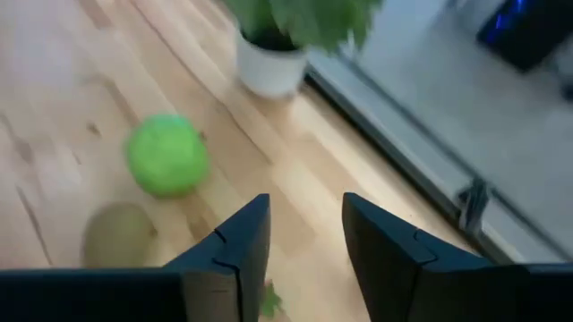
Prompt: depth check: pixel [440, 119] beyond pixel [374, 36]? Return a boolean.
Response: false

Prompt: depth check: pixel [377, 171] beyond pixel [466, 24]? Return a boolean.
Response: false

Prompt: depth check: pixel [457, 221] beyond pixel [548, 177]? Return a boolean.
Response: false

Prompt: I'd like to know the distance between pixel [377, 171] and pixel [374, 36].
Response: 200 cm

Prompt: What is the distance between the camera and pixel [431, 215]?
Response: 35 cm

